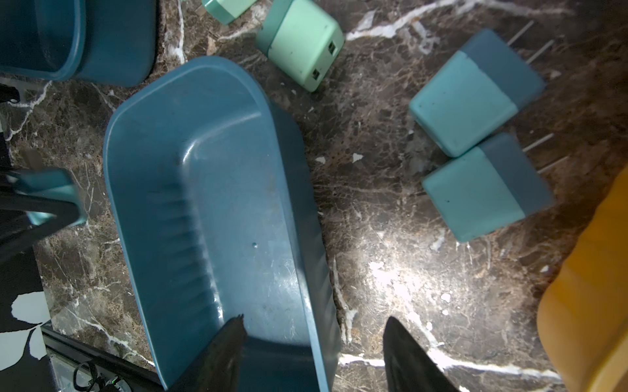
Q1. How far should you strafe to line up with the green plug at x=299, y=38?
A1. 0.3 inches to the left

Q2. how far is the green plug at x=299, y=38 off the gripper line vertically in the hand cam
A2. 4.4 inches up

